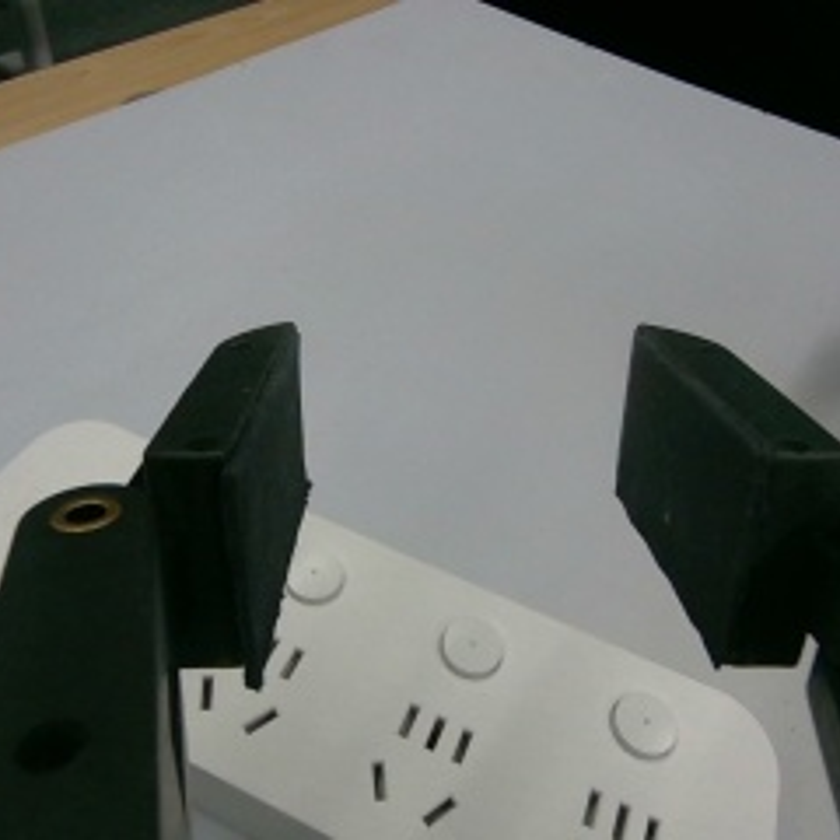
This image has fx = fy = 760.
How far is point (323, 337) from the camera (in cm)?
29.2
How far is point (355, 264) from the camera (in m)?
0.323
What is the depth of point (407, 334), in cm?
29.7
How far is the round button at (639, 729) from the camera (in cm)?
17.3
